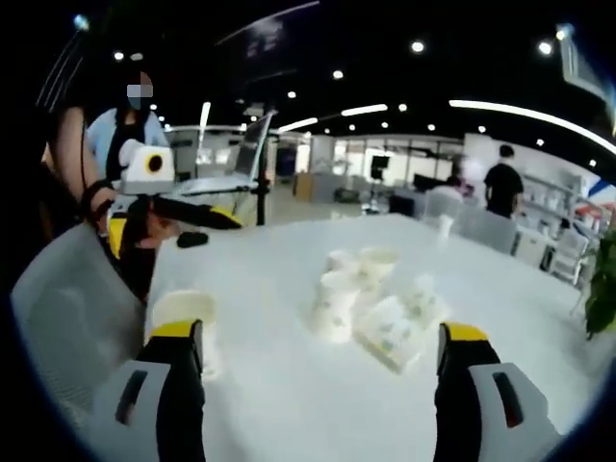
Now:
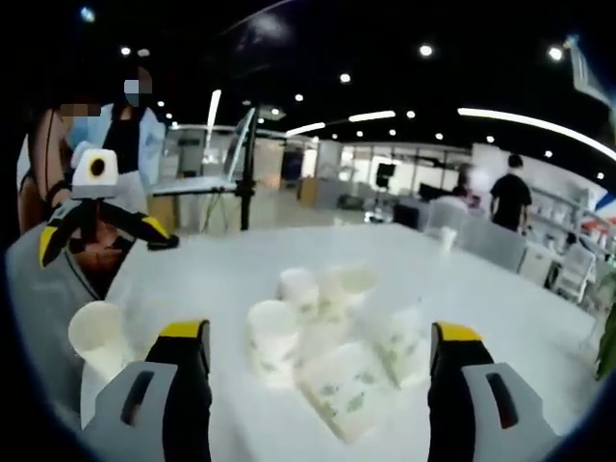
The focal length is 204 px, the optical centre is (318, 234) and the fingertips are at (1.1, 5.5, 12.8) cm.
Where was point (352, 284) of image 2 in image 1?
[382, 258]
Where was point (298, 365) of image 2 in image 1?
[354, 318]
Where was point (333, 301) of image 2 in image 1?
[368, 272]
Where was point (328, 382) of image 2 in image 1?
[383, 323]
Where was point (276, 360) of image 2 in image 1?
[342, 315]
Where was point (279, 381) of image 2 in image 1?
[340, 335]
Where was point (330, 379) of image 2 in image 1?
[383, 321]
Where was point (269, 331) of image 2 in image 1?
[341, 290]
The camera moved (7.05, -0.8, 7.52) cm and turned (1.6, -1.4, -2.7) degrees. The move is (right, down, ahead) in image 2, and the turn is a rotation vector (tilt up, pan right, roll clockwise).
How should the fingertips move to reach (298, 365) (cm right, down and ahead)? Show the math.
Match in image 1: (354, 318)
Lens distortion: too large to triangulate
Depth ≈ 16.9 cm
Right of the camera ≈ -1.9 cm
Down from the camera ≈ 12.8 cm
From the fingertips = (right, down, depth) − fingertips = (-1.9, 12.8, 16.9) − (1.1, 5.5, 12.8) = (-3.0, 7.3, 4.1) cm
If I closed now, would that point be between the fingertips? no
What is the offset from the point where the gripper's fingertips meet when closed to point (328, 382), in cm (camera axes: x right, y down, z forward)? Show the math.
Match in image 1: (383, 323)
Lens distortion: too large to triangulate
Depth ≈ 13.9 cm
Right of the camera ≈ 0.9 cm
Down from the camera ≈ 12.5 cm
From the fingertips = (right, down, depth) − fingertips = (0.9, 12.5, 13.9) − (1.1, 5.5, 12.8) = (-0.2, 7.0, 1.1) cm
If I closed now, would that point be between the fingertips? no
